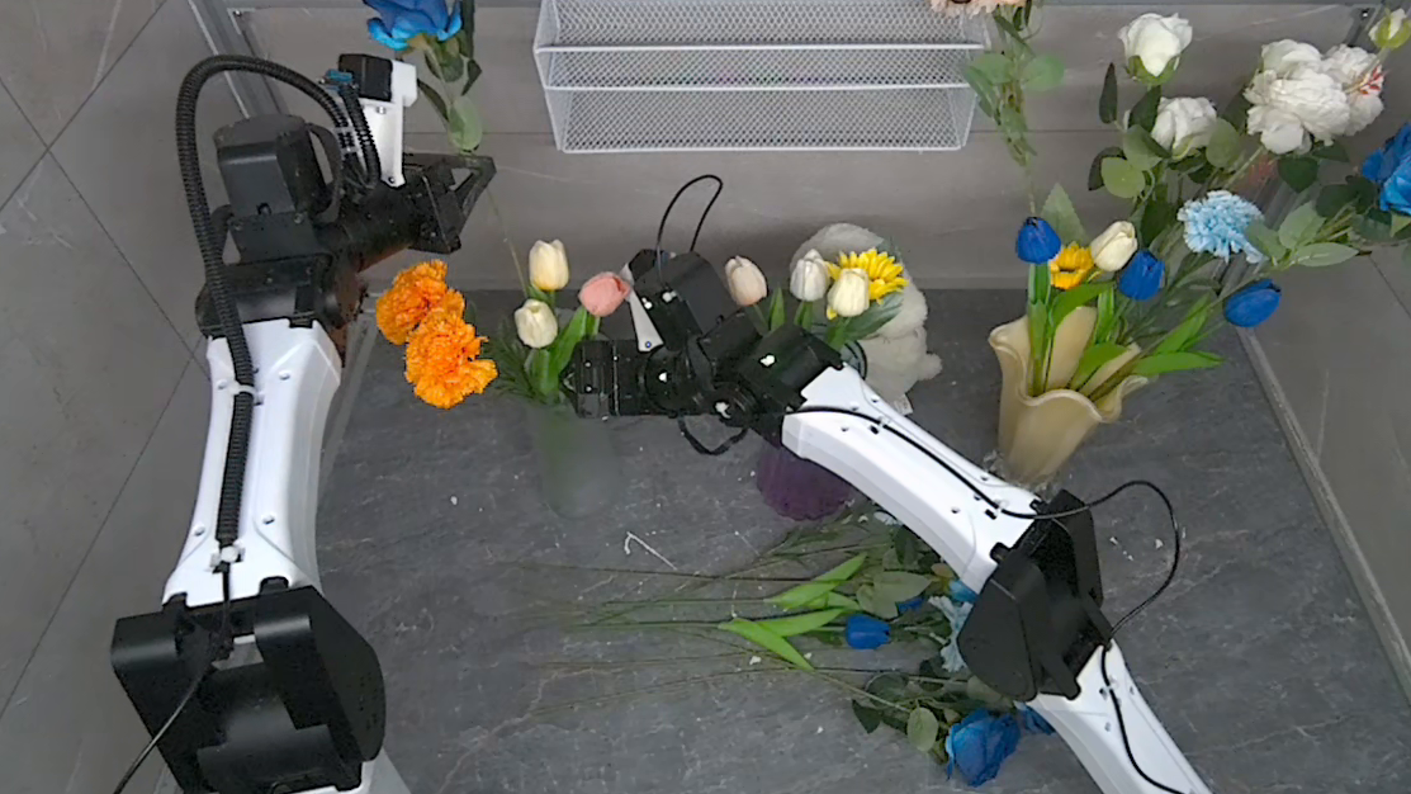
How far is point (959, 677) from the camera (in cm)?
87.4
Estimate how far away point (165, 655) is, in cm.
43.7
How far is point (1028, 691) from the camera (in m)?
0.61
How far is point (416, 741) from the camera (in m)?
0.86
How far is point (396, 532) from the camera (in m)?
1.01
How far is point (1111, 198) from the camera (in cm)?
83.5
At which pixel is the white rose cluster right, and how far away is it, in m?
(1301, 94), 0.730 m
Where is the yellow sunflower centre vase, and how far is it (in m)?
(886, 275), 0.851 m
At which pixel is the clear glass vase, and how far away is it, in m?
(582, 462), 1.044 m
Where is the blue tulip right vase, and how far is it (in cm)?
(1255, 305), 75.1 cm
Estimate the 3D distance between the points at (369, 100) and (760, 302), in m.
0.36
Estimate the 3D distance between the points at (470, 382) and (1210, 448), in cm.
83.8
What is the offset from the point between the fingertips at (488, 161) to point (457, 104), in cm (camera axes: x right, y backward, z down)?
-1.3, 4.3, -3.6
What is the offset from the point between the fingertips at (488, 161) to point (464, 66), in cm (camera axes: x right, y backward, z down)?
-0.5, 5.2, -6.3
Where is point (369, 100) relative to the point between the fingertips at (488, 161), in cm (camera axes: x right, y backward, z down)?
-5.4, 11.5, -1.8
